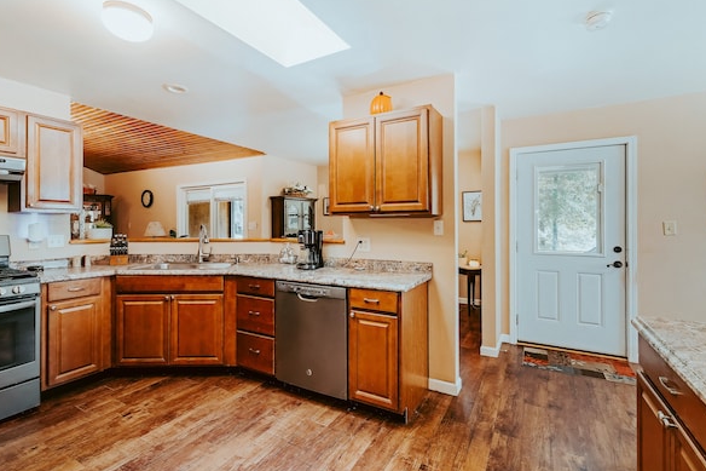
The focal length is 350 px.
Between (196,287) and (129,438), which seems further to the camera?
(196,287)

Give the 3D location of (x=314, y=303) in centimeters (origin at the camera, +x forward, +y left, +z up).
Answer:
(242, 27, -47)

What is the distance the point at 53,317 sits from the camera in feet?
8.00

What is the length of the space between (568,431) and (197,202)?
6.30 m

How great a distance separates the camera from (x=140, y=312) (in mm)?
2787

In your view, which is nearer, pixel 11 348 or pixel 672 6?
pixel 672 6

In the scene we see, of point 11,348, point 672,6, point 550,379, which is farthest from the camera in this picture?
point 550,379

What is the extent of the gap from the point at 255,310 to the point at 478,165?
3748 millimetres

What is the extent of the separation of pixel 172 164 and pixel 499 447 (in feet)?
21.5

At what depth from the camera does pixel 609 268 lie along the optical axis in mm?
3223

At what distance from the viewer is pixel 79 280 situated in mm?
2567

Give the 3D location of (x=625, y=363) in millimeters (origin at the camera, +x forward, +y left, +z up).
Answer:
(3096, -2436, -1143)

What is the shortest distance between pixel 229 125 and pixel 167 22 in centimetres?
200

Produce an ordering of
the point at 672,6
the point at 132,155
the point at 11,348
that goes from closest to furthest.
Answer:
the point at 672,6 < the point at 11,348 < the point at 132,155

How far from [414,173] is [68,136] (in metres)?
2.75

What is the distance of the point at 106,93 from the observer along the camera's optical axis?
288 centimetres

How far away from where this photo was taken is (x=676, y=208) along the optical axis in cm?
296

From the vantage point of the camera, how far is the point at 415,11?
1.85m

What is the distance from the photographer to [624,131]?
314 cm

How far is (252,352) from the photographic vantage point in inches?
108

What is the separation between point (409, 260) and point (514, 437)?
1.30 m

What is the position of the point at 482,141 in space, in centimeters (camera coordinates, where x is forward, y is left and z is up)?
(336, -127, 92)
